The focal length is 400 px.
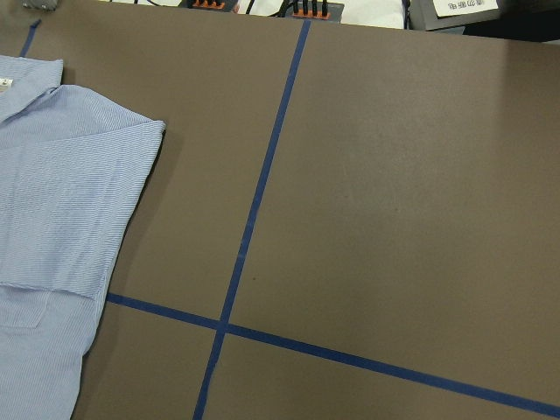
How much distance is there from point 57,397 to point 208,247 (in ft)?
0.738

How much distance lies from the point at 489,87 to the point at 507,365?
0.997 feet

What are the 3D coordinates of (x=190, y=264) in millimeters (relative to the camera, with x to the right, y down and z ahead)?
(-103, 64, 459)

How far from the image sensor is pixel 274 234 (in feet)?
1.492

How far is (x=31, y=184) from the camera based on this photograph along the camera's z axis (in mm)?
515

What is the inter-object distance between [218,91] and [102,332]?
320 mm

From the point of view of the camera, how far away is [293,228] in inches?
17.87

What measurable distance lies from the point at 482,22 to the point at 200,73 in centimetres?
37.9

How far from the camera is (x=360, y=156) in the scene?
0.469m

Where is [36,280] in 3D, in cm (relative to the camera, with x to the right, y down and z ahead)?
(-28.3, 8.3, 46.7)

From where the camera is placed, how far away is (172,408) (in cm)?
41.6

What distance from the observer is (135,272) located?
466mm

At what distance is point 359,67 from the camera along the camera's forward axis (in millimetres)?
502

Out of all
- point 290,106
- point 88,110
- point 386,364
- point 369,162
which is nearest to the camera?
point 386,364

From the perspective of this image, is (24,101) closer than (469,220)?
No

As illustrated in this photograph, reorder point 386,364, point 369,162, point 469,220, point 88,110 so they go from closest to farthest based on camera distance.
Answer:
point 386,364, point 469,220, point 369,162, point 88,110

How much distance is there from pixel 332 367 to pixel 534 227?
0.831ft

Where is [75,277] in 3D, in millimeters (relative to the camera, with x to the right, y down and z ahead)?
(-236, 79, 464)

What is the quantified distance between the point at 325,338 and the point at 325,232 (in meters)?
0.112

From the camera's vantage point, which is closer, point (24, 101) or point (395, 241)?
point (395, 241)

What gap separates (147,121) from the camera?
52.3 cm

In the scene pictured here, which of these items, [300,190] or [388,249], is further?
[300,190]

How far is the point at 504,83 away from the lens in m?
0.469
